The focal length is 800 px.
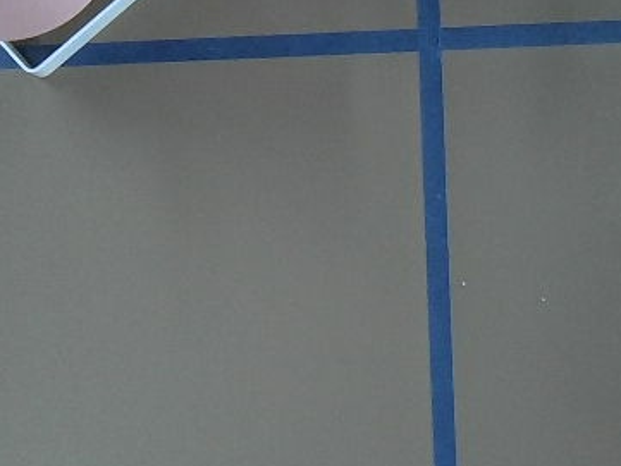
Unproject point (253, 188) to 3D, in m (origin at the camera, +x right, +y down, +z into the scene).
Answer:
(-0.025, -0.020, 0.349)

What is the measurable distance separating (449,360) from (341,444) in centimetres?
6.0

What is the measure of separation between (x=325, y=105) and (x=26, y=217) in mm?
140

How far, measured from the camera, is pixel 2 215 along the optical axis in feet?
1.142

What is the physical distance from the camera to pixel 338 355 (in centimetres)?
35.3

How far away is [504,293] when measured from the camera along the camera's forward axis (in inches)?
13.86

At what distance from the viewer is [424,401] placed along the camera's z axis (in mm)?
354

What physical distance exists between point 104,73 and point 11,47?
4.1cm

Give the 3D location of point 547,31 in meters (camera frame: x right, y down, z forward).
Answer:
(0.103, -0.087, 0.346)

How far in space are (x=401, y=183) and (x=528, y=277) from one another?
0.069 metres

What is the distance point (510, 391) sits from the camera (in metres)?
0.354

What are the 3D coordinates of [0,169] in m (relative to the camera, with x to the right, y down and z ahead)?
(-0.136, -0.028, 0.347)

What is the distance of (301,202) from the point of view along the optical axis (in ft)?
1.145

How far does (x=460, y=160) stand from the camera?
0.349 meters

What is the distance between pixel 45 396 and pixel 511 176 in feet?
0.741

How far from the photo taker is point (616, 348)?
0.354 meters

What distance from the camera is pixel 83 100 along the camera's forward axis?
346mm

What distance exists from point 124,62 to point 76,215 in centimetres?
7.0
